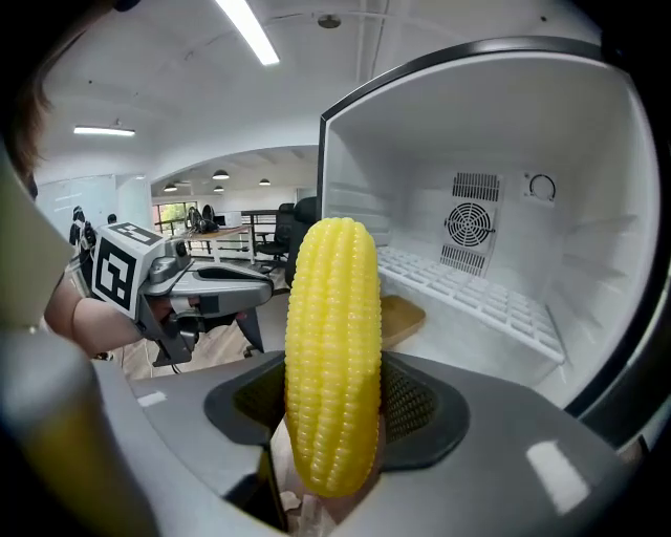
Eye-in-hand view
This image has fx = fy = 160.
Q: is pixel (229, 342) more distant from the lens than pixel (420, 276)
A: Yep
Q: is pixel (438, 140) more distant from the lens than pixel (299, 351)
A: Yep
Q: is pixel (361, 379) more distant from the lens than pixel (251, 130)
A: Nope
